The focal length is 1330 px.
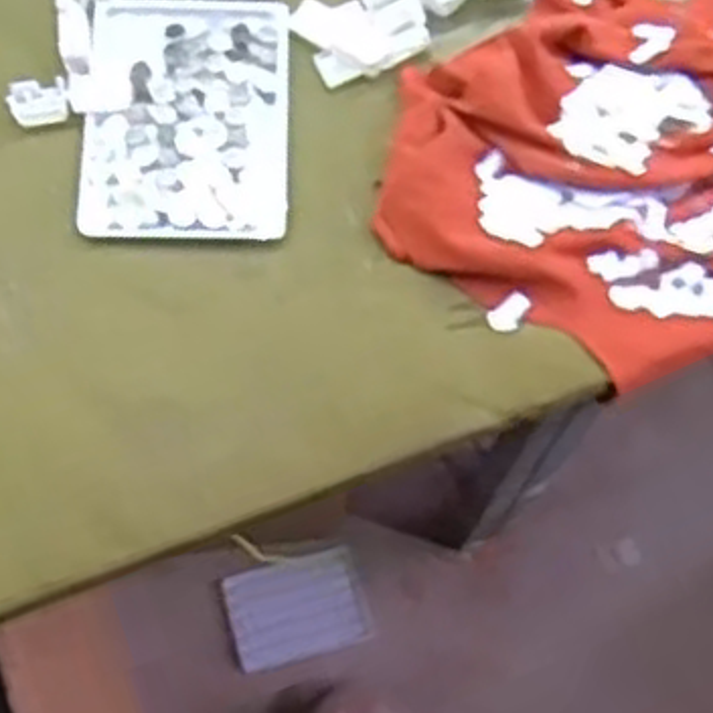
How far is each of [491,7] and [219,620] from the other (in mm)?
788

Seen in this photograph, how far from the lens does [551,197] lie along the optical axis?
0.622m

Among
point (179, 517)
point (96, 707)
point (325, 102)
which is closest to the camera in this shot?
point (179, 517)

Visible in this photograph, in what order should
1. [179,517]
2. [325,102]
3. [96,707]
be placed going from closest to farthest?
1. [179,517]
2. [325,102]
3. [96,707]

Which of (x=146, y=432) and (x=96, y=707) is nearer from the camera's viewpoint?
(x=146, y=432)

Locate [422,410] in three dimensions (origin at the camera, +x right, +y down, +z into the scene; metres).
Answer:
(0.029, 0.024, 0.594)

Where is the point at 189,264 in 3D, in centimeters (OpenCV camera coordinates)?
(-7.7, -4.2, 60.9)

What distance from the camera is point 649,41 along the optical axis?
0.649 m

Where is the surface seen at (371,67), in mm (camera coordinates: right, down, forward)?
(7, -140, 645)

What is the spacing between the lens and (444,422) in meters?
0.594

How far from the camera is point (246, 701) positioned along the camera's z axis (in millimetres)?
1254

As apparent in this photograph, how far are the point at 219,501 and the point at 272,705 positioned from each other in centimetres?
73.1

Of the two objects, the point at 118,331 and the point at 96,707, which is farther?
the point at 96,707

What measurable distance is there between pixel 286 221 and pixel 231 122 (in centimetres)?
5.8

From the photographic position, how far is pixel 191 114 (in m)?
0.632

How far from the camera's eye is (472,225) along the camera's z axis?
0.604 meters

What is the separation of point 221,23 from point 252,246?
12.2 cm

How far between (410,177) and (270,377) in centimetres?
11.3

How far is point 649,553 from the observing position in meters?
1.385

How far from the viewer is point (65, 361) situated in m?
0.592

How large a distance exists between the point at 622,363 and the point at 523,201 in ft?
0.285

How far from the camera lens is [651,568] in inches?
54.35
